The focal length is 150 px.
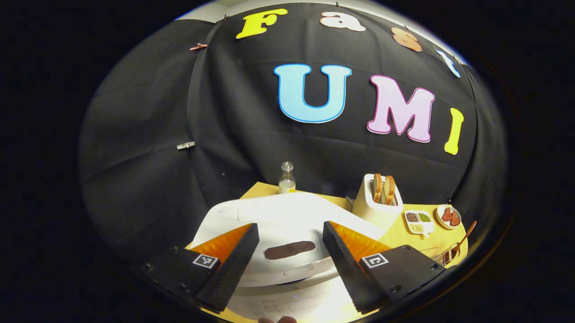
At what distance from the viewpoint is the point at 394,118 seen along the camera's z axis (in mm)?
460

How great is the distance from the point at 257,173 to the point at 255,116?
33.1 centimetres

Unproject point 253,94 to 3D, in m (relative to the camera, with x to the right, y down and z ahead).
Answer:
(-0.160, -0.364, 0.583)

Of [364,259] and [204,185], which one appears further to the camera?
[204,185]

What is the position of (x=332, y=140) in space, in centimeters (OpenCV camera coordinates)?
(19.2, -11.1, 58.5)

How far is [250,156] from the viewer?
71.3 centimetres

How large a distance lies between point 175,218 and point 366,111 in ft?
3.88

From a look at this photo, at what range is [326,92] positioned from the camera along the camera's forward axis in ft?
1.67

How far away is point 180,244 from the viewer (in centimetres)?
60.4

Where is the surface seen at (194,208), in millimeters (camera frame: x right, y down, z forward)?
(-611, 339, 759)

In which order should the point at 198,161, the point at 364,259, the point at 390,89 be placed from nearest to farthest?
the point at 364,259
the point at 390,89
the point at 198,161

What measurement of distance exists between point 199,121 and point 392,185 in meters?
0.93

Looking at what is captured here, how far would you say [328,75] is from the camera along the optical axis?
472 millimetres

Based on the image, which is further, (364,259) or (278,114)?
(278,114)

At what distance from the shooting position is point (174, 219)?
59.7 centimetres

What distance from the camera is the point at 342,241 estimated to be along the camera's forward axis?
0.333 feet

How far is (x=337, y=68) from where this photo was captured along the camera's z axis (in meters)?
0.45

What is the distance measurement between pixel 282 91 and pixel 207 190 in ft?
2.69

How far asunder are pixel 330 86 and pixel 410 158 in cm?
52.5

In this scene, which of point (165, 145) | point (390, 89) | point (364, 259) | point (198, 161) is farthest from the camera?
point (198, 161)

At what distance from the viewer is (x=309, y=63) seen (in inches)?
18.37

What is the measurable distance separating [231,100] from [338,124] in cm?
52.2

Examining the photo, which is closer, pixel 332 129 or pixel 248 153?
pixel 332 129
